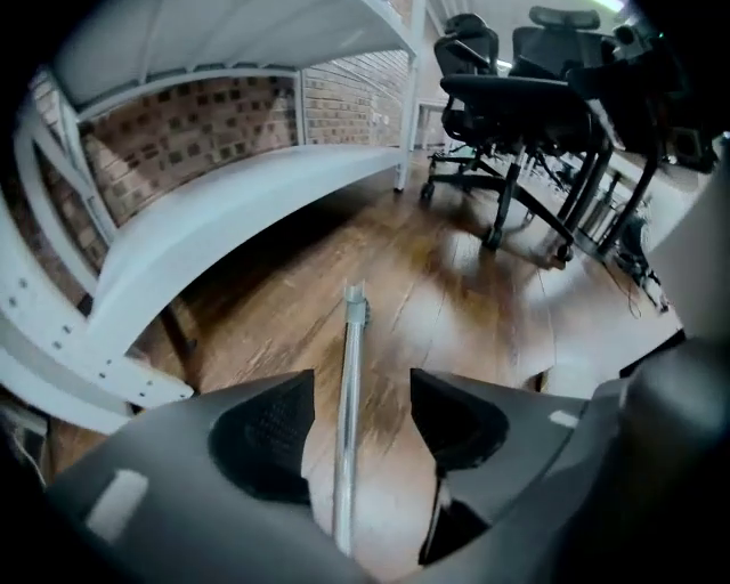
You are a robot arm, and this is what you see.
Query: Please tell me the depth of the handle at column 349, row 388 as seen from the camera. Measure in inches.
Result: 5.5 inches
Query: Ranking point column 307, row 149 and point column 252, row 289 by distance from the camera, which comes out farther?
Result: point column 307, row 149
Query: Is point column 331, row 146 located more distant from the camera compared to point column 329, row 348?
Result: yes
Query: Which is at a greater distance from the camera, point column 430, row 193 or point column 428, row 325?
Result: point column 430, row 193
